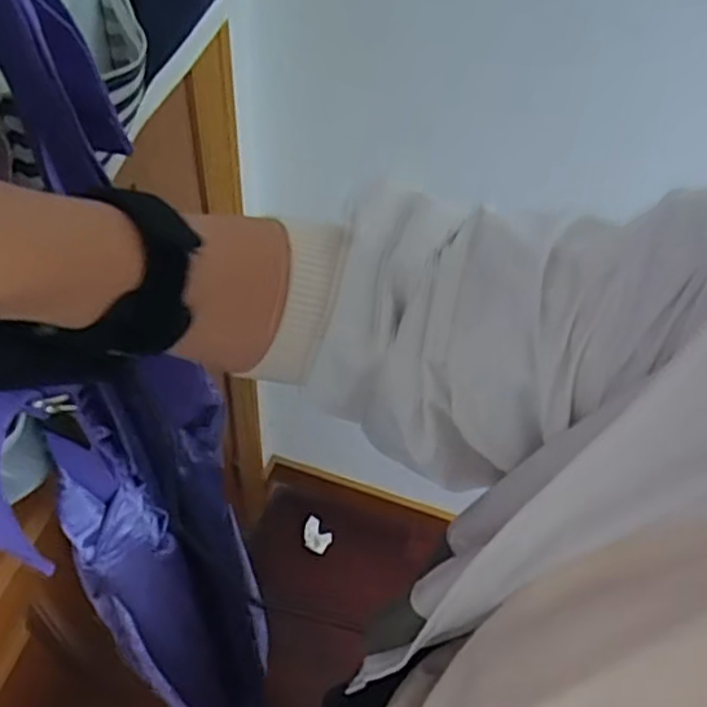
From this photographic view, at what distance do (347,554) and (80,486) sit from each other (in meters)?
1.246

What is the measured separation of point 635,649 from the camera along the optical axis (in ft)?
0.814

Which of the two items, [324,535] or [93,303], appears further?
[324,535]

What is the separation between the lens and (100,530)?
47.9 centimetres

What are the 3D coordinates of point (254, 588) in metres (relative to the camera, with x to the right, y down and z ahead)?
(-0.114, 0.269, 0.848)

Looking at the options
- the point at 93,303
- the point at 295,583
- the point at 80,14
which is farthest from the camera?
the point at 295,583

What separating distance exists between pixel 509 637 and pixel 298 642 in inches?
52.31

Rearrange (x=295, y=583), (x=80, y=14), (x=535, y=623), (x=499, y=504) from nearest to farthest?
(x=535, y=623), (x=499, y=504), (x=80, y=14), (x=295, y=583)

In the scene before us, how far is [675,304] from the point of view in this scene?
272mm

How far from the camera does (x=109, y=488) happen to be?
0.473 metres

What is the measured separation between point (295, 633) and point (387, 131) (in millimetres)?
1037

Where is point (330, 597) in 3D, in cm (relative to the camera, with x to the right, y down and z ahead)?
(-4.9, 53.0, 160.7)

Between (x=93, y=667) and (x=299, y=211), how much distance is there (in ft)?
3.186

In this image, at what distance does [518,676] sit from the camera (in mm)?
296

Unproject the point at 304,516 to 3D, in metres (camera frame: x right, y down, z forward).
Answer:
(-0.107, 0.358, 1.632)

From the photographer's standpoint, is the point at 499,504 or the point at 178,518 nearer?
the point at 499,504

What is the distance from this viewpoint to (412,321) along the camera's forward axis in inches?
12.77

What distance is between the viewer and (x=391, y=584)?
64.87 inches

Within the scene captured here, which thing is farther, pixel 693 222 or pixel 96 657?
pixel 96 657

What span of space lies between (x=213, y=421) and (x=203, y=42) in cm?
39.8

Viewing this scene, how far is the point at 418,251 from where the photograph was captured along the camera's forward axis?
1.092 feet

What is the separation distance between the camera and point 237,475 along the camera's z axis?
5.119 feet

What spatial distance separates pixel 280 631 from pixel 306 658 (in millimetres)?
76
